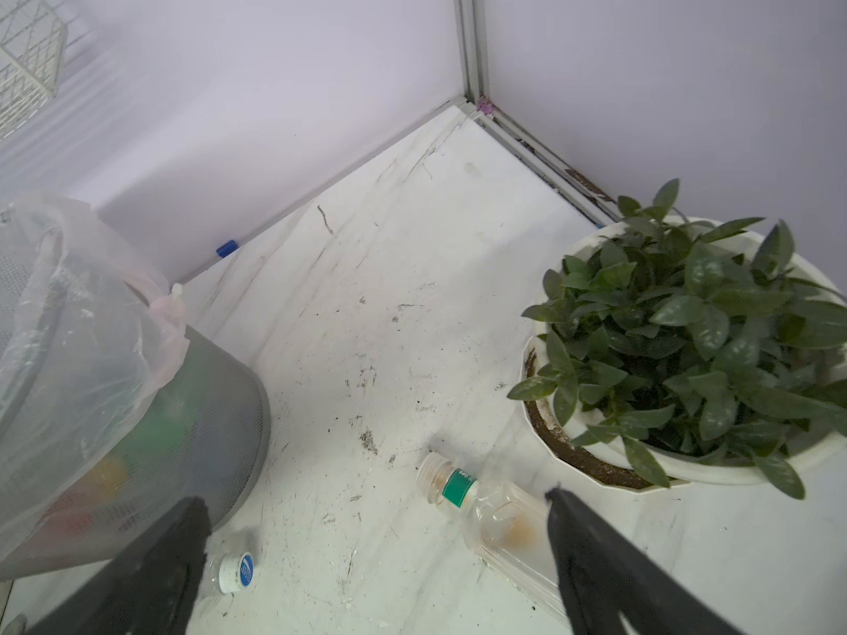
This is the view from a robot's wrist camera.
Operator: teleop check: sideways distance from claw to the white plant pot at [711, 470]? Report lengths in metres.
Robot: 0.180 metres right, approximately.
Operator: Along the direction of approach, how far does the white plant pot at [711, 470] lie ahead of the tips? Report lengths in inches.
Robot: Around 2.7 inches forward.
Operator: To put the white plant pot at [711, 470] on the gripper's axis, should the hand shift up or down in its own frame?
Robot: It's down in the gripper's frame.
